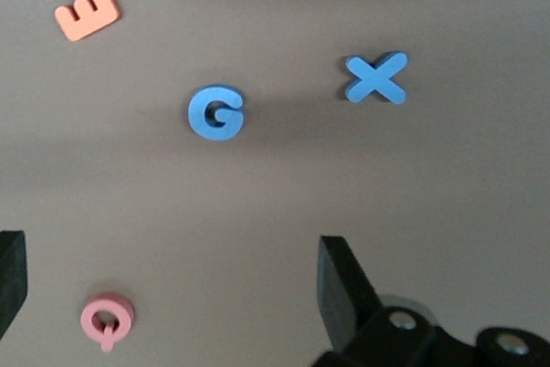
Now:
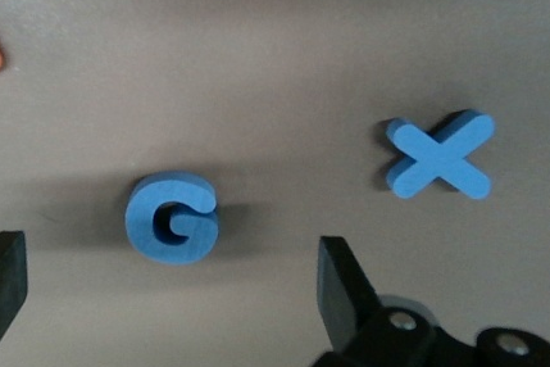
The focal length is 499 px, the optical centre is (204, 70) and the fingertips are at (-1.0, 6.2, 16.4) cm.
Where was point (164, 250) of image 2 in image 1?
[210, 131]
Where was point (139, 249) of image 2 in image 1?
[196, 130]
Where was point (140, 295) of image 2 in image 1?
[194, 161]
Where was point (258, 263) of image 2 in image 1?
[267, 141]
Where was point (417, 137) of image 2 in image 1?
[362, 65]
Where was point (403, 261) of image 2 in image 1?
[353, 143]
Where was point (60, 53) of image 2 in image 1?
[154, 11]
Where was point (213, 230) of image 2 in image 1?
[240, 118]
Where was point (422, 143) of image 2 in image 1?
[365, 68]
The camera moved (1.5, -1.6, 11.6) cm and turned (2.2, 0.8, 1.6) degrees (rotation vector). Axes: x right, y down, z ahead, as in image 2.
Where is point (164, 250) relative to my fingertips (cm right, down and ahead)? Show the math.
Match in image 1: (210, 131)
Lens distortion: small
With the camera's turn undone = (210, 131) rotated by (-2.2, -0.8, -1.6) degrees = (205, 150)
Parallax in y = 150 - 250 = -100 px
Pixels from centre = 150 - 70 = 80 px
Depth = (focal length * move down - pixels from centre * move ahead) / parallax = (499 * (-1.6) - 80 * 11.6) / (-100) = (-798.4 - 928) / (-100) = -1726.4 / (-100) = 17.3 cm
Right of the camera = (x - centre x) * depth / focal length = (164 - 204) * 17.3 / 499 = -1.4 cm
Down from the camera = (y - centre y) * depth / focal length = (250 - 70) * 17.3 / 499 = 6.2 cm
From the fingertips = (right, down, depth) - fingertips = (-1.4, 6.2, 17.3) - (-1.0, 6.2, 16.4) = (-0.4, 0.0, 0.9) cm
Between the fingers? maybe
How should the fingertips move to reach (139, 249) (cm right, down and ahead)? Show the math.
Match in image 1: (196, 130)
Lens distortion: small
With the camera's turn undone = (196, 130) rotated by (-2.2, -0.8, -1.6) degrees = (191, 150)
Parallax in y = 150 - 249 = -99 px
Pixels from centre = 150 - 70 = 80 px
Depth = (focal length * move down - pixels from centre * move ahead) / parallax = (499 * (-1.6) - 80 * 11.6) / (-99) = (-798.4 - 928) / (-99) = -1726.4 / (-99) = 17.4 cm
Right of the camera = (x - centre x) * depth / focal length = (139 - 204) * 17.4 / 499 = -2.3 cm
Down from the camera = (y - centre y) * depth / focal length = (249 - 70) * 17.4 / 499 = 6.2 cm
From the fingertips = (right, down, depth) - fingertips = (-2.3, 6.2, 17.4) - (-1.0, 6.2, 16.4) = (-1.3, 0.0, 1.0) cm
Between the fingers? maybe
